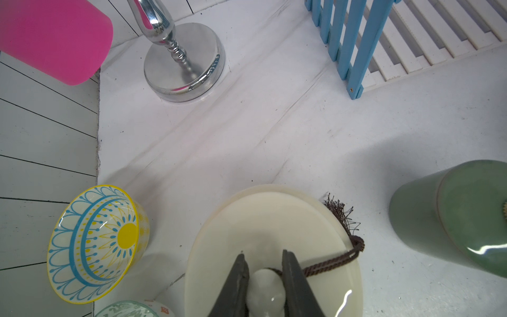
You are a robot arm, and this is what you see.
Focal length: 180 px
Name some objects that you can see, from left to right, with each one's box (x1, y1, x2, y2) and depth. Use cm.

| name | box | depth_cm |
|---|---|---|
| yellow and blue bowl | [47, 185, 149, 304] | 25.1 |
| silver metal stand | [127, 0, 225, 102] | 29.6 |
| blue picket fence | [304, 0, 401, 100] | 28.1 |
| white slatted rack | [363, 0, 507, 91] | 25.6 |

